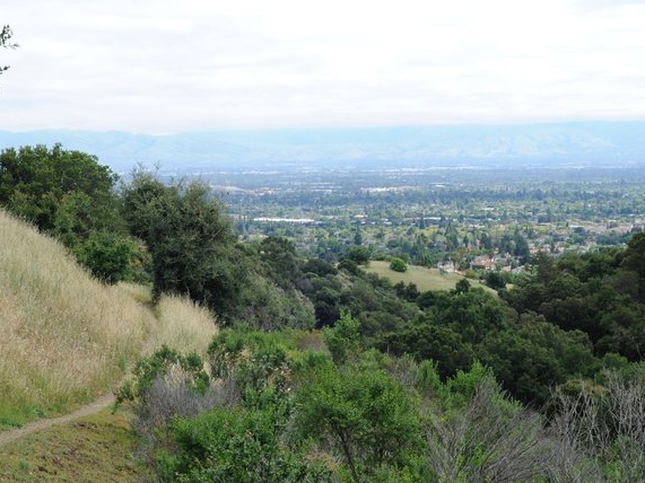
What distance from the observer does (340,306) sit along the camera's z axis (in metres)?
52.6

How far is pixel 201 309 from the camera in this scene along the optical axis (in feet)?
74.7

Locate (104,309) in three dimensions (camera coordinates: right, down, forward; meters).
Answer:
(-4.84, 1.52, 17.19)

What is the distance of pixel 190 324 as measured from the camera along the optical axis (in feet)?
63.8

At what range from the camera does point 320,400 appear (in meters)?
8.41

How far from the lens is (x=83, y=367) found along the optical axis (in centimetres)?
1349

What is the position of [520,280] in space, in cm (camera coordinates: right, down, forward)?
(1757, 347, 6927)

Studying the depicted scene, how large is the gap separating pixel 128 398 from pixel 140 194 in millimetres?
18496

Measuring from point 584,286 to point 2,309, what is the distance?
3497cm

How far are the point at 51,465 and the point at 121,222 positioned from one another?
2083cm

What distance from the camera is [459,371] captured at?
18454 millimetres

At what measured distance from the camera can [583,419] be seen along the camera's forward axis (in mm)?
8905

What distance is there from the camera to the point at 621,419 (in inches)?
315

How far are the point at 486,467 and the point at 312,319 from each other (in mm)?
33809

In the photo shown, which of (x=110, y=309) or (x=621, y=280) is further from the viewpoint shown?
(x=621, y=280)

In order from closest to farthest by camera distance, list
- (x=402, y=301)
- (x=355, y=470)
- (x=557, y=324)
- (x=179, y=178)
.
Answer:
(x=355, y=470), (x=179, y=178), (x=557, y=324), (x=402, y=301)

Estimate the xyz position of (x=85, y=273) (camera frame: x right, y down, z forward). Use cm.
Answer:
(-620, 84, 2023)

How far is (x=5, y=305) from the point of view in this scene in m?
13.7

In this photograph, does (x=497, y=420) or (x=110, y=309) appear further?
(x=110, y=309)

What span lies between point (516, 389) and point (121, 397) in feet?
61.2

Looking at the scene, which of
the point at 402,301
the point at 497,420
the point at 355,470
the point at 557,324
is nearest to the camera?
the point at 355,470

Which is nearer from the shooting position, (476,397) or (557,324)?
(476,397)

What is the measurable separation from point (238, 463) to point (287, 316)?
2893cm
